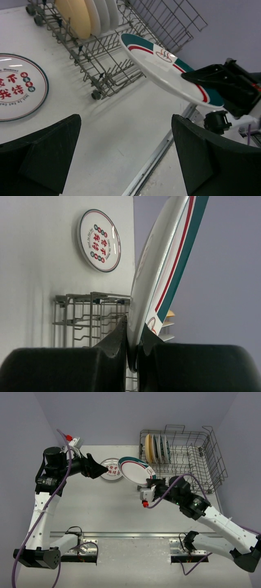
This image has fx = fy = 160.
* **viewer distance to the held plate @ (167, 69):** 31.5 cm
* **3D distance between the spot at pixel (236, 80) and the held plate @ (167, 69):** 12.4 cm
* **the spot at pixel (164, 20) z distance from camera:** 81.1 cm
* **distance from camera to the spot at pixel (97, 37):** 64.5 cm
